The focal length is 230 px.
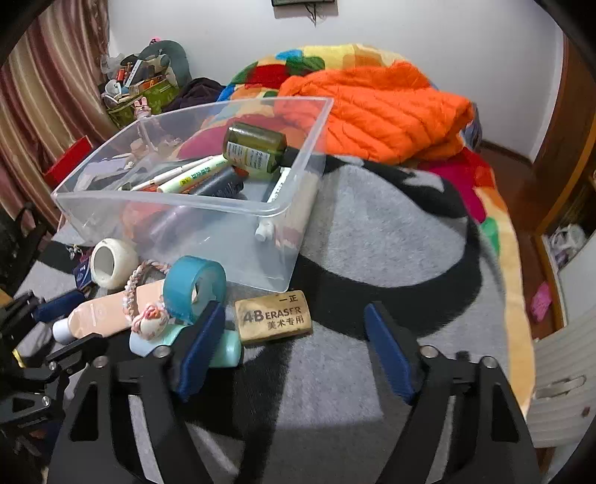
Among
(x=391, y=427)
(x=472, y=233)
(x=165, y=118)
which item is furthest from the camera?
(x=165, y=118)

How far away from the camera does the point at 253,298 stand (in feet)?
0.41

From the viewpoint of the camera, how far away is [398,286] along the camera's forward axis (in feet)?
0.45

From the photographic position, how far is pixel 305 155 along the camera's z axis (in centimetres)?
10.5

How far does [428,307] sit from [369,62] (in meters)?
0.83

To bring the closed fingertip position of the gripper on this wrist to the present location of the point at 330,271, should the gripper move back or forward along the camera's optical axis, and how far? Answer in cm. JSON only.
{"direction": "forward", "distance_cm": 2.0}

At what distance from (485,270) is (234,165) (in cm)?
24.8

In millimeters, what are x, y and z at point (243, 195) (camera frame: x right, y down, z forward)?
(-45, -47, 204)

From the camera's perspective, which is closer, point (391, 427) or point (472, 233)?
point (391, 427)

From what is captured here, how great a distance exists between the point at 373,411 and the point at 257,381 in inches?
2.51

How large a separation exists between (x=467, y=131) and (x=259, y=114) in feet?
5.29

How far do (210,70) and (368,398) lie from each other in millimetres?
2007

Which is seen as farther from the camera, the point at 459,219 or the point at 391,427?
the point at 459,219

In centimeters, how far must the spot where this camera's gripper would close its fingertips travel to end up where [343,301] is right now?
3.0

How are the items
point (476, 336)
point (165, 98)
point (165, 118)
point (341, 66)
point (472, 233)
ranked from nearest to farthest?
point (476, 336) → point (472, 233) → point (165, 118) → point (341, 66) → point (165, 98)

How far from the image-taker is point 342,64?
0.59 meters

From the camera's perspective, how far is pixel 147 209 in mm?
101

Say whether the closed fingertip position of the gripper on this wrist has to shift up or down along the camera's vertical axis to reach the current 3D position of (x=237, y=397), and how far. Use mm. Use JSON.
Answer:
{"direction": "down", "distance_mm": 42}

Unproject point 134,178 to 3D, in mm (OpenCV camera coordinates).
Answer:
(-213, -92, 246)

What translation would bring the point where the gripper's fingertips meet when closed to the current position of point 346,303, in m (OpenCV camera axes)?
(0.032, -0.003, 0.005)

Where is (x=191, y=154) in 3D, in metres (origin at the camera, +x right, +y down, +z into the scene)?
(-0.130, -0.119, 0.259)

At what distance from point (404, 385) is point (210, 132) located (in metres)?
0.28

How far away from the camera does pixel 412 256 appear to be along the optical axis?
148 mm

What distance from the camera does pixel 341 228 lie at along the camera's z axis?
17.1 centimetres

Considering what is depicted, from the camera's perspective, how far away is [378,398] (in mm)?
96

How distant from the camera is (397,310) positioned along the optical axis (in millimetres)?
127

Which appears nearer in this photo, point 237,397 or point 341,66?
point 237,397
